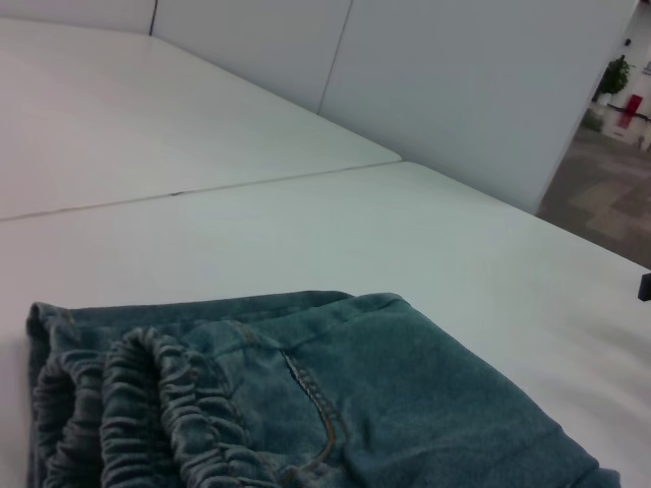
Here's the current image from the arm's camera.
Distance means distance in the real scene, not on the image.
distance from the spot at pixel (67, 465) to the spot at pixel (543, 282): 50.5 cm.
depth at the spot at pixel (521, 176): 88.8 cm.
the spot at pixel (461, 159) depth from viewpoint: 93.0 cm.
camera depth of the spot at pixel (262, 84): 109.9 cm.
the spot at pixel (543, 282) z distance from camera: 63.1 cm.
Euclidean the spot at pixel (521, 176)–the spot at pixel (461, 159): 9.2 cm.
camera-to-spot at pixel (436, 466) distance: 31.2 cm.
